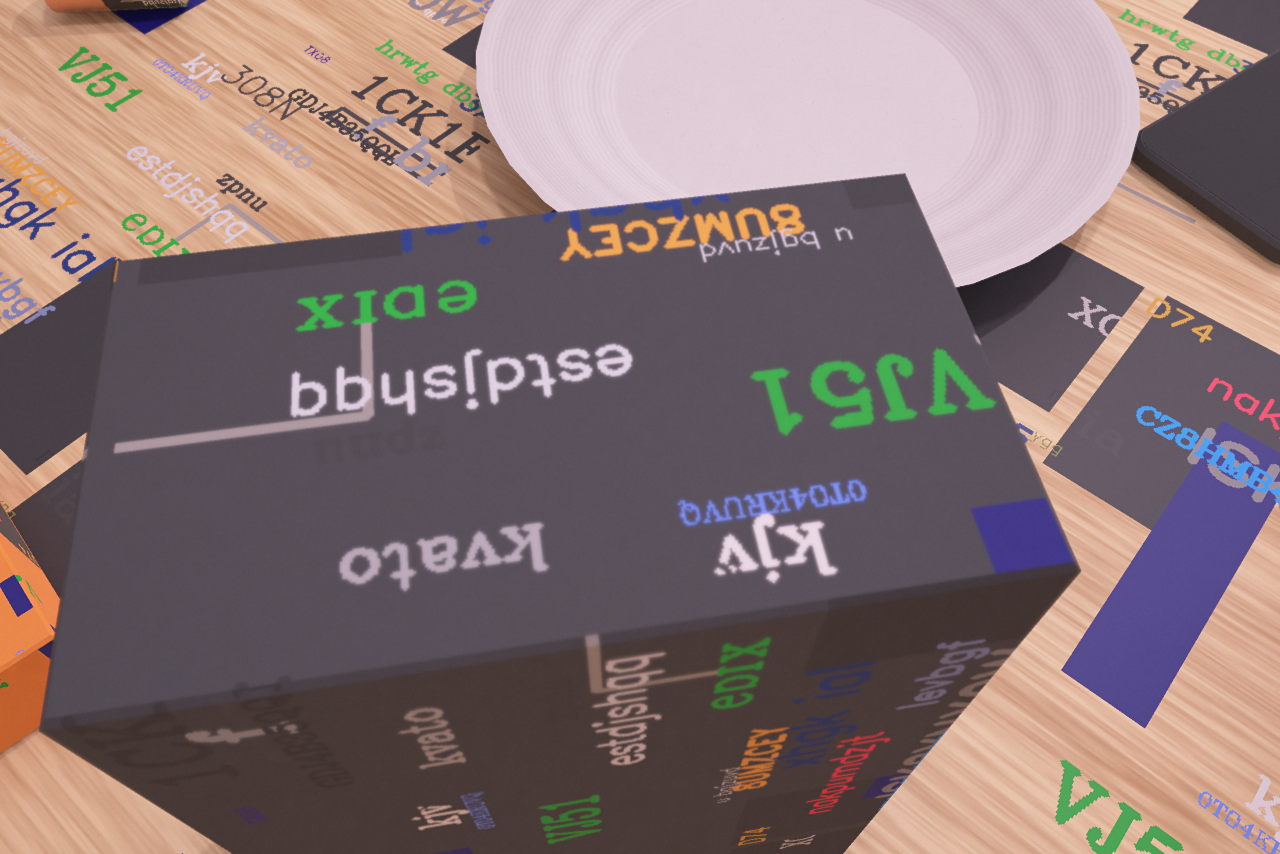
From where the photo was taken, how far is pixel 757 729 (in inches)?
5.15

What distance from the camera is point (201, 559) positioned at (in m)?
0.102

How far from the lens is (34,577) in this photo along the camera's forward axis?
259mm

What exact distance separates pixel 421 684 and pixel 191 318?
2.08 inches

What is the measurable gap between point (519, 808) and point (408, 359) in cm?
6.8

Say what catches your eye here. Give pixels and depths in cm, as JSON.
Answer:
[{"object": "plate", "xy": [821, 106], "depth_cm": 37.8}]

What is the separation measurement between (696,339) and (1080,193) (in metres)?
0.261

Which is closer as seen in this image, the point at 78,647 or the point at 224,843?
the point at 78,647

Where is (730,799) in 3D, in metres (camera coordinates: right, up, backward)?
(0.014, -0.058, -0.160)

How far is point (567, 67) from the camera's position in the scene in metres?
0.379

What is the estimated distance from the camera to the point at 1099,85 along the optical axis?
0.363 metres

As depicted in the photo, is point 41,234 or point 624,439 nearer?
point 624,439

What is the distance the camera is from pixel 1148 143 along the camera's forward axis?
14.26 inches

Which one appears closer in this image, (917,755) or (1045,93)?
(917,755)

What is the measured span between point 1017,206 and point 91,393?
0.298 m

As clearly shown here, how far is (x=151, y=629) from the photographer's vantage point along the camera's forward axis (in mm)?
98

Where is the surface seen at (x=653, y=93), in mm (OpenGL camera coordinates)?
(5, 125, -382)

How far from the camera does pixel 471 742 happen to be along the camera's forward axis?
0.116 meters
